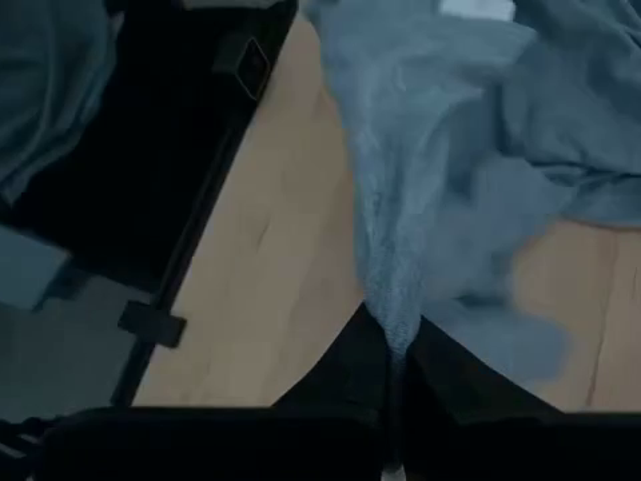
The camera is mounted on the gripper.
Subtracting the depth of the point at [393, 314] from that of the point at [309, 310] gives 25 cm.
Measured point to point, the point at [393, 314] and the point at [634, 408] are 28 cm apart.
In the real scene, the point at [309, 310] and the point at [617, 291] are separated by 23 cm, point to point.
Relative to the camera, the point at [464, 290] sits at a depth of 31 cm.
